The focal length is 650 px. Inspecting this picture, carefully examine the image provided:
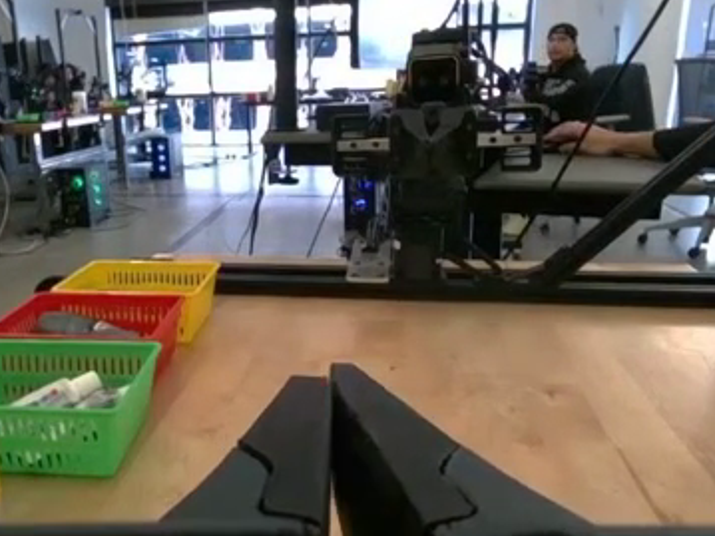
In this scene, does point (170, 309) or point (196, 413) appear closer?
point (196, 413)

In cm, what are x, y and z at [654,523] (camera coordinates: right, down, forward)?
(17.3, 15.1, 40.7)

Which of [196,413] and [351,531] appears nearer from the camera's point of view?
[351,531]

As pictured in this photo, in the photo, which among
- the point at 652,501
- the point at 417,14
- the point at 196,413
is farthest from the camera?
the point at 417,14

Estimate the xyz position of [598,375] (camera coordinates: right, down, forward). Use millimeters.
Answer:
(206, 94, 594)

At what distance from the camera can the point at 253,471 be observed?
0.068m

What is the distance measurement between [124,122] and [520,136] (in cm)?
446.3

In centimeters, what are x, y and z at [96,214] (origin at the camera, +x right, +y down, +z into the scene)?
(-171.8, -35.5, 405.4)

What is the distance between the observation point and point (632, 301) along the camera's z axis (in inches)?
30.07

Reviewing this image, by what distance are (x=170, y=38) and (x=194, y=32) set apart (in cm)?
18.5

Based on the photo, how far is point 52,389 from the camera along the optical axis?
1.506 ft

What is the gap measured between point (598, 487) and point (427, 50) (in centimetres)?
38.2

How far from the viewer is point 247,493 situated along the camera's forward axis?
6.3 centimetres

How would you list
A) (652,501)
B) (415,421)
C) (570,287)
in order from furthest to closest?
(570,287)
(652,501)
(415,421)

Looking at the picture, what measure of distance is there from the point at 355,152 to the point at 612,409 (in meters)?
0.305

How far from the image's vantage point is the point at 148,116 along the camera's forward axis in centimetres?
464.3

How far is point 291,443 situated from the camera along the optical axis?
0.246 feet

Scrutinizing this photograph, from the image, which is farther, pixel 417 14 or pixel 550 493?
pixel 417 14

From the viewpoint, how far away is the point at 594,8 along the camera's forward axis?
4.534 metres

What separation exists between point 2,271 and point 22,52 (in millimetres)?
1915

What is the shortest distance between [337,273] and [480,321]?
0.647 ft

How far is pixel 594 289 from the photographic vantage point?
2.506 ft

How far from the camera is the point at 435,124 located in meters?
0.566
